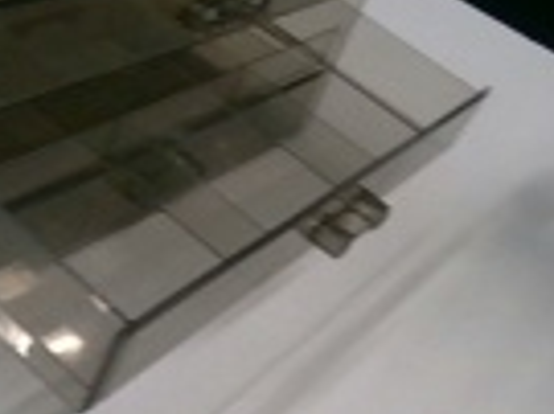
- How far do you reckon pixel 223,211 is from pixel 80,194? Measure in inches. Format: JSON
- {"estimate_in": 3.3}
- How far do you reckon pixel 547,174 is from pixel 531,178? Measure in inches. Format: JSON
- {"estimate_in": 0.6}
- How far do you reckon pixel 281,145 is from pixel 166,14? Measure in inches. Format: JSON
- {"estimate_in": 5.8}
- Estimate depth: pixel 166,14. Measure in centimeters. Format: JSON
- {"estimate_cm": 26.4}
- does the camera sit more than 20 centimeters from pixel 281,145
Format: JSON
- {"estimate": true}
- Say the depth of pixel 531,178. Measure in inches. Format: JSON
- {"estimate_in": 18.5}
